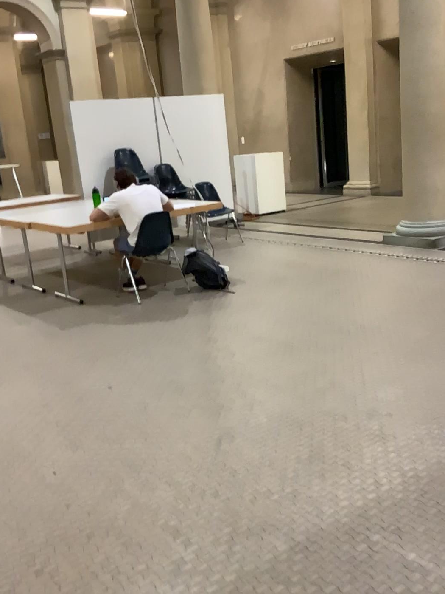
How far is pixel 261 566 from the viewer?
2333 millimetres

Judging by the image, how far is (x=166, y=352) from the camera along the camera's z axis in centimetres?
470

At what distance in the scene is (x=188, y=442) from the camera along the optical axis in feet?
10.9

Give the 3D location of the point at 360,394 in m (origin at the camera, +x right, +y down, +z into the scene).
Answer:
(0.76, 0.54, 3.71)

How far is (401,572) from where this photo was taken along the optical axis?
2.22m

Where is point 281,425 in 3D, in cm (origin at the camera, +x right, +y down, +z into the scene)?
(30, 65, 341)

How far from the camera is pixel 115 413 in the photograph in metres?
3.75

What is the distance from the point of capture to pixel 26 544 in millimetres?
2605

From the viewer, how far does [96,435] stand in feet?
11.5

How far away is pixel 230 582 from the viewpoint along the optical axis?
7.44ft

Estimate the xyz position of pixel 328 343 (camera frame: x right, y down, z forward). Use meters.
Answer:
(0.73, 0.32, 4.61)

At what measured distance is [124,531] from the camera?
2621mm
